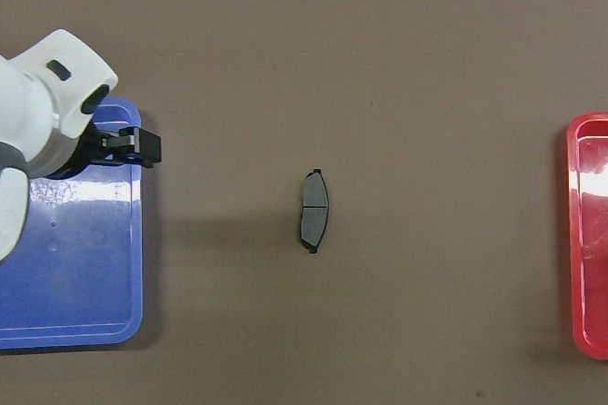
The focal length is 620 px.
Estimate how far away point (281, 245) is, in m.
0.857
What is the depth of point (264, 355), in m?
0.841
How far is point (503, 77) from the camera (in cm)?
88.6
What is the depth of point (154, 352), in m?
0.842
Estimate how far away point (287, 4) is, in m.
0.895
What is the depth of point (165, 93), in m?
0.884
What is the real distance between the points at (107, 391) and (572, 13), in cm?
83.5
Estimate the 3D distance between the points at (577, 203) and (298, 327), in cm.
41.3
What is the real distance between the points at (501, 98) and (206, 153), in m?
0.423
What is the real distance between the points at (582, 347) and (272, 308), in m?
0.418
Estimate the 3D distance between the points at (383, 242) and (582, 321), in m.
0.285
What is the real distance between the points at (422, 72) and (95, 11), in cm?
47.6
